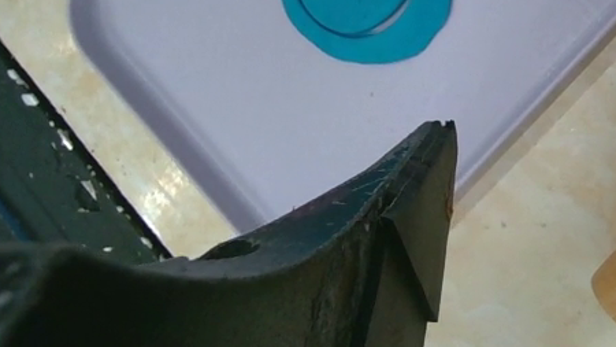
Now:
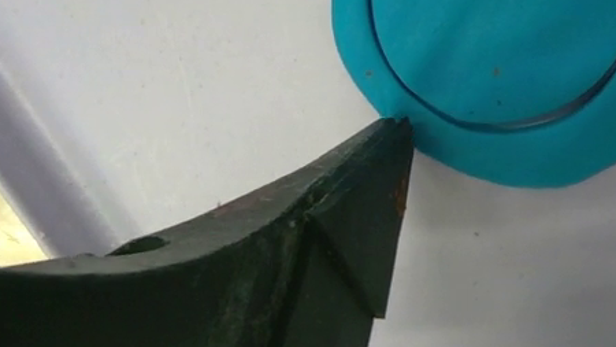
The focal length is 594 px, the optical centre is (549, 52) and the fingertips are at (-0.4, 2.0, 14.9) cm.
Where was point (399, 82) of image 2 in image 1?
[318, 24]
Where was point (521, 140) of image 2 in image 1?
[382, 35]
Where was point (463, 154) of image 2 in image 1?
[355, 52]
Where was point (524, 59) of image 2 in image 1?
out of view
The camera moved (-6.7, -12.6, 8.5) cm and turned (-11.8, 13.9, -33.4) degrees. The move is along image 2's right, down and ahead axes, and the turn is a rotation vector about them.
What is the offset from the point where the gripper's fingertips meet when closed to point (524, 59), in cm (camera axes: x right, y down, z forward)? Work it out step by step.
Same point in image 1: out of view, so can't triangulate
Depth ≈ 14.7 cm
Right of the camera = (x - centre x) * depth / focal length = (524 - 549) * 14.7 / 594 = -0.6 cm
Down from the camera = (y - centre y) * depth / focal length = (59 - 52) * 14.7 / 594 = 0.2 cm
From the fingertips = (right, down, depth) - fingertips = (-0.6, 0.2, 14.7) - (-0.4, 2.0, 14.9) = (-0.2, -1.8, -0.2) cm
Would the fingertips close on that exact spot? maybe
